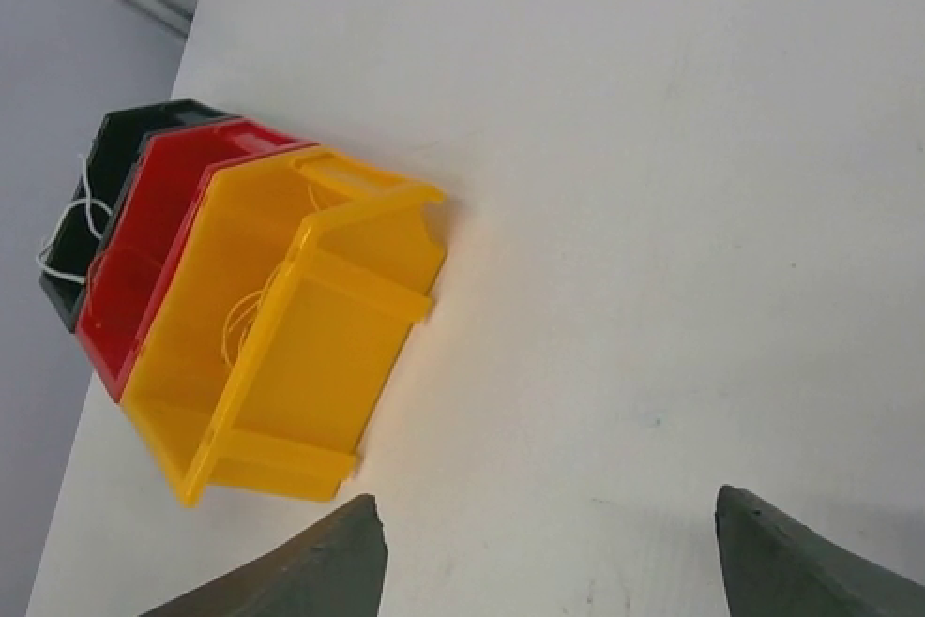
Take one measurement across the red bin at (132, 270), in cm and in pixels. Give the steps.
True size: about 17.8 cm
Opposite edges: (79, 340), (245, 120)
Apparent size = sqrt((245 - 79)^2 + (340 - 120)^2) = 276 px
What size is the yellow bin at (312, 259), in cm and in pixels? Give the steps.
True size: about 17.8 cm
Opposite edges: (221, 484), (353, 161)
Apparent size = sqrt((353 - 221)^2 + (484 - 161)^2) = 349 px
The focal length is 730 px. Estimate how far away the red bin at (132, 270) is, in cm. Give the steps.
Depth = focal length * true size / apparent size = 730 * 17.8 / 276 = 47.1 cm
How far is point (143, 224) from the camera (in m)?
0.471
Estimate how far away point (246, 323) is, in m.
0.417
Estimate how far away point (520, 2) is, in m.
0.382
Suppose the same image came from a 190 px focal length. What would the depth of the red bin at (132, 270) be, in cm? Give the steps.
Depth = focal length * true size / apparent size = 190 * 17.8 / 276 = 12.3 cm
